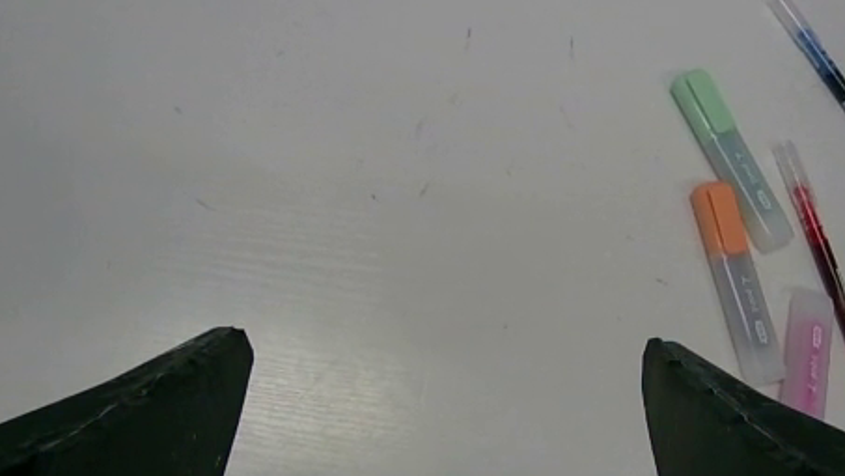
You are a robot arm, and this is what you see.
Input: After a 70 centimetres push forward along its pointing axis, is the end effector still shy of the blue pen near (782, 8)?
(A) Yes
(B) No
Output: (B) No
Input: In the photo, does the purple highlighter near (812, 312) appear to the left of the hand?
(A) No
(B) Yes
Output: (A) No
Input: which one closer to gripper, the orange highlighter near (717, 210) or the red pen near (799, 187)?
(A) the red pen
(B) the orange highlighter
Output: (B) the orange highlighter
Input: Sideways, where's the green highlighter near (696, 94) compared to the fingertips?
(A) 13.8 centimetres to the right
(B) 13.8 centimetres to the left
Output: (A) 13.8 centimetres to the right
